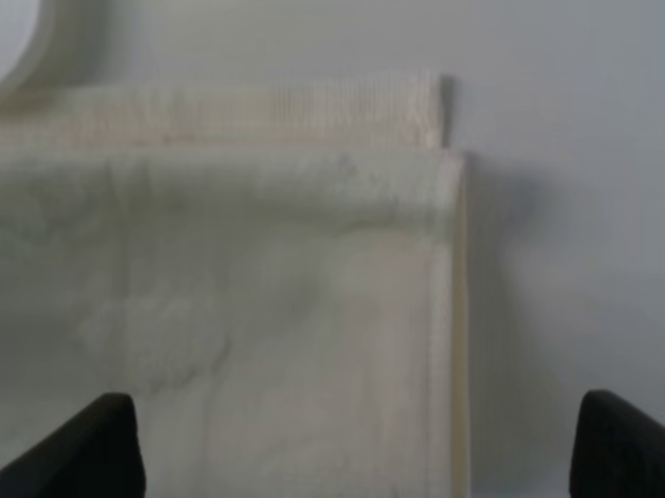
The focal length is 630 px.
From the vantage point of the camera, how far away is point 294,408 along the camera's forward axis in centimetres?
20.3

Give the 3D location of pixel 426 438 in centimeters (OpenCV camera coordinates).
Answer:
(2.9, 5.9, 20.1)

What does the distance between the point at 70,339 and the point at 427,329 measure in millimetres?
117

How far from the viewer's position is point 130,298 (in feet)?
0.68

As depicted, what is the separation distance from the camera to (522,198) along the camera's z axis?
0.637ft

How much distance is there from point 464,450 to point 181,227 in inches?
4.52

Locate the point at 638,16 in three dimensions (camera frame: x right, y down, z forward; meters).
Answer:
(0.089, -0.069, 0.188)

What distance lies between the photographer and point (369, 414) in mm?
202

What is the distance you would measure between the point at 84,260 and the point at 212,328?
4.8 cm

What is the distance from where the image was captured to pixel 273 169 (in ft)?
0.66

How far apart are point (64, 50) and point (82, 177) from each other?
4.1cm

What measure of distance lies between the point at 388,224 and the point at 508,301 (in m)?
0.04

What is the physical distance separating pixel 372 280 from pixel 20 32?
14.0cm

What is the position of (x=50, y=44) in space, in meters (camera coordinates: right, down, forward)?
(-0.092, -0.067, 0.207)

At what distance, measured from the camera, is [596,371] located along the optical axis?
0.638 feet

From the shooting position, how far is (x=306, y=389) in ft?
0.66

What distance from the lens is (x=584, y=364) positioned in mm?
195

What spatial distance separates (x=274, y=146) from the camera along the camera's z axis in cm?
20.1
